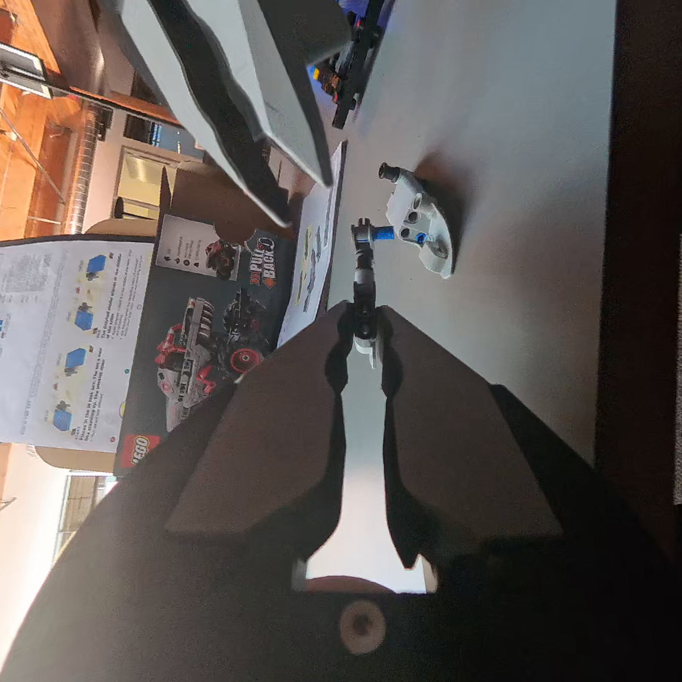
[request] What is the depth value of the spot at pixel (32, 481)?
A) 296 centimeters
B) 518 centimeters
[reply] B)
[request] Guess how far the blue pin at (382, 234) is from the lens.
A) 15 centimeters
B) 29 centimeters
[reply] A)
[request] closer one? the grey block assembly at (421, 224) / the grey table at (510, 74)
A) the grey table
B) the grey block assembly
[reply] A)
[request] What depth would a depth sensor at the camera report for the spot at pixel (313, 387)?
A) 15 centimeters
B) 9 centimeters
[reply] B)
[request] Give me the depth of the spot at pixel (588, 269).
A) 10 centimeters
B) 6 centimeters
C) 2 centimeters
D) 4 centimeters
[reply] A)
